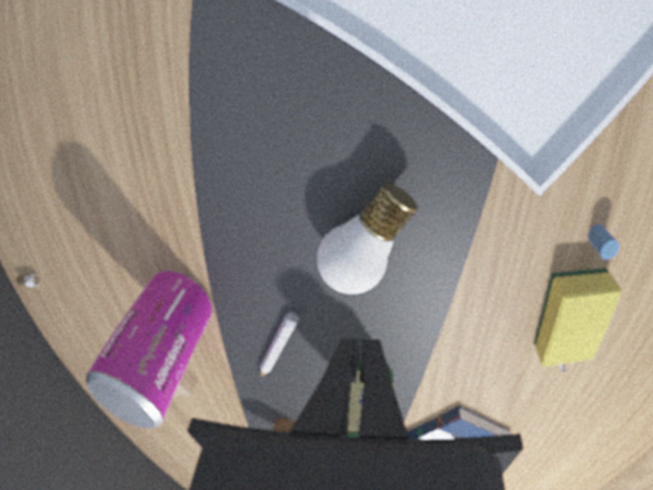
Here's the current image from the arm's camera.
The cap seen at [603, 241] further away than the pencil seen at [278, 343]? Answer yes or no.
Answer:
No.
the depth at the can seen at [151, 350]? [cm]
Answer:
22 centimeters.
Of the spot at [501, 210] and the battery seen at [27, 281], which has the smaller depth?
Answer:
The spot at [501, 210].
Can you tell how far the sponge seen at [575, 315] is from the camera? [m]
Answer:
0.22 meters.
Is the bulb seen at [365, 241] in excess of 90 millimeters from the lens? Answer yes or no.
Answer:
Yes.
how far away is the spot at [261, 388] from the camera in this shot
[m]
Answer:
0.37 meters.
